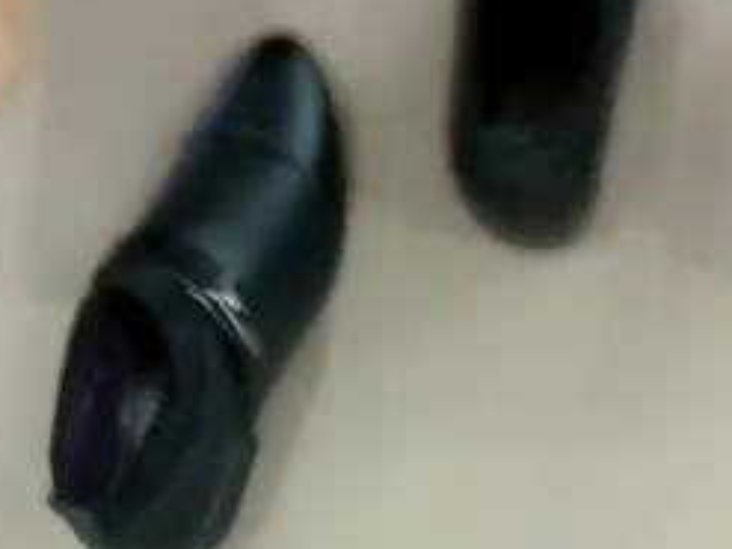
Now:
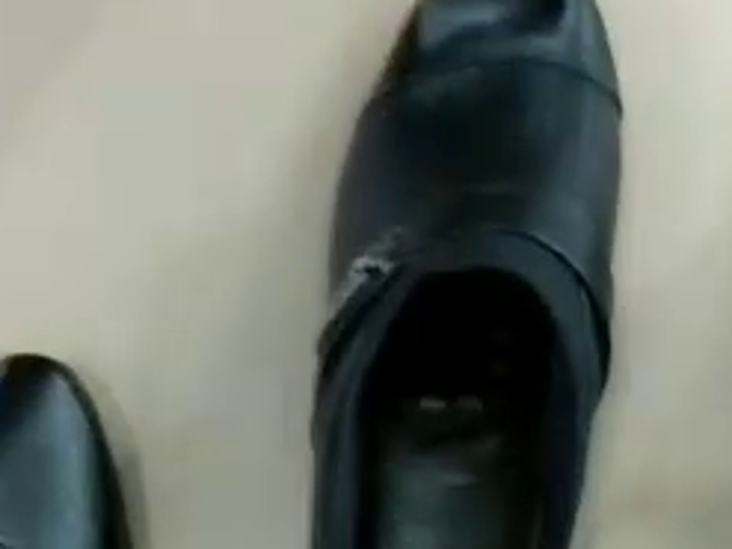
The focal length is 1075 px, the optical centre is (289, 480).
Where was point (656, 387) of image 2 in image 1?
[706, 55]
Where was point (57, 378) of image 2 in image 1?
[299, 53]
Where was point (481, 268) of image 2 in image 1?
out of view
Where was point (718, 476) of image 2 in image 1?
out of view
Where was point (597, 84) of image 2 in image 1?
out of view
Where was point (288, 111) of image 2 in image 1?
out of view
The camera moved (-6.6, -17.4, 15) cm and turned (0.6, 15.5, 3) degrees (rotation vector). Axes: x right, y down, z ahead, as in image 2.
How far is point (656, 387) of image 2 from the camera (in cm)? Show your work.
Same point in image 1: (706, 55)
Lens distortion: too large to triangulate
Estimated depth ≈ 34.9 cm
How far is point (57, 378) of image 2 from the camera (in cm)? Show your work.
Same point in image 1: (299, 53)
Lens distortion: too large to triangulate
Estimated depth ≈ 34.3 cm
